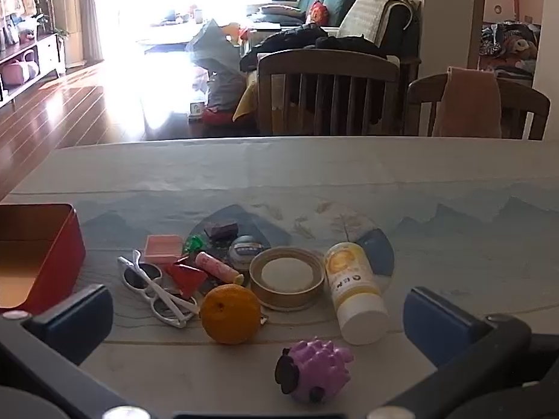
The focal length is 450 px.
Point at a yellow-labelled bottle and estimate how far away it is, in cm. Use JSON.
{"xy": [361, 314], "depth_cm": 36.6}
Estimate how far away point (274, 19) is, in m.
3.904
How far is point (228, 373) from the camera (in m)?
0.358
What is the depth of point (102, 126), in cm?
302.4
